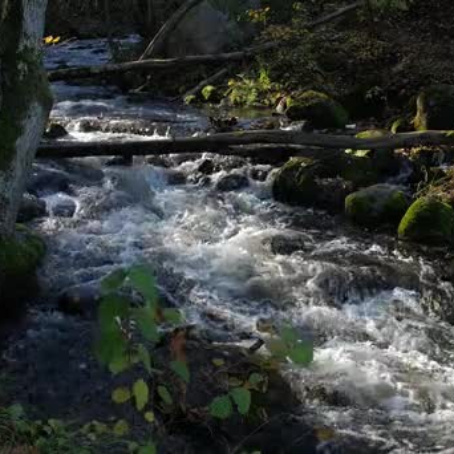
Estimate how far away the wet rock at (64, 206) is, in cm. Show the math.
Edge pixels: (51, 208), (76, 208)
Physical size: about 35.9 cm
Size in pixels = 76 - 51 = 25 px
Focal length: about 680 px
Depth = focal length * physical size / size in pixels = 680 * 35.9 / 25 = 976.5 cm
